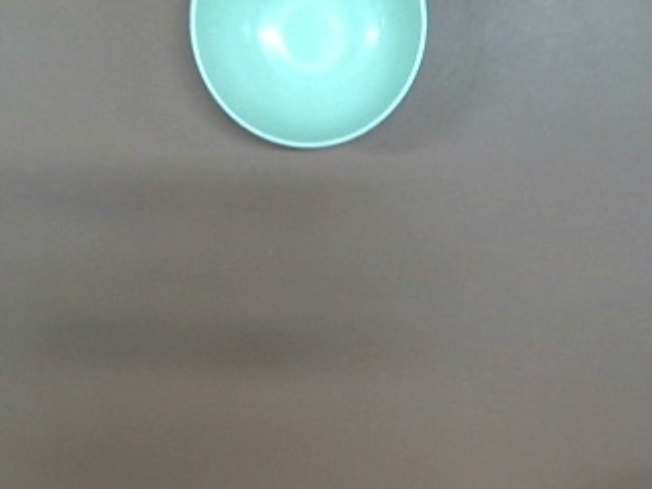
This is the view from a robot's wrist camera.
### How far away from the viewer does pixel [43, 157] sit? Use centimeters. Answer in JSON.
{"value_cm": 54.1}

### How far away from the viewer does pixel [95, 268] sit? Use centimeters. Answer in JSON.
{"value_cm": 55.3}

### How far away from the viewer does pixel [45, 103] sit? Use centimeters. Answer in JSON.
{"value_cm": 53.4}

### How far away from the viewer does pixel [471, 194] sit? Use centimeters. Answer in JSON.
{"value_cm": 52.1}

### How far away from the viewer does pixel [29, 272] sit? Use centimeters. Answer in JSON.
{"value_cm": 55.8}

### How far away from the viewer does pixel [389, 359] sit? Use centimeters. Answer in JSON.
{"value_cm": 54.7}

